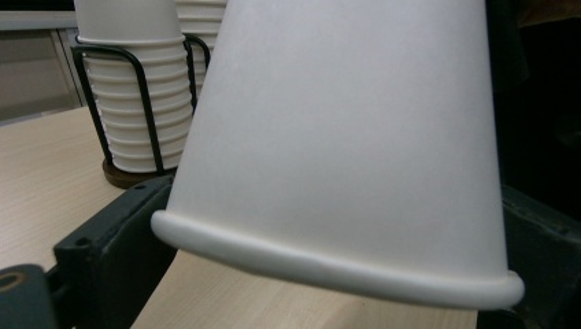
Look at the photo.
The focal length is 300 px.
- Point to any cup. If it isn't there, say "none".
- (343, 137)
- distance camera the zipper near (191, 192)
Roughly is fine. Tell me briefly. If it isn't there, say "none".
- none
